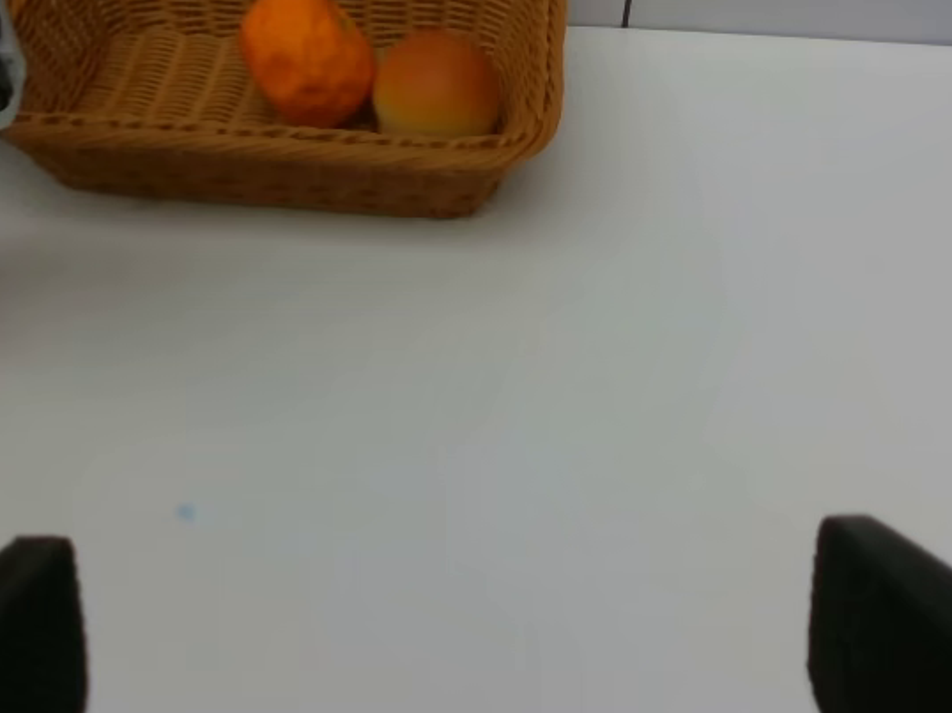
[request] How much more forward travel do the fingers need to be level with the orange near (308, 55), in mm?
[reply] 435 mm
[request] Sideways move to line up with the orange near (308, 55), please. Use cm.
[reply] left 5.3 cm
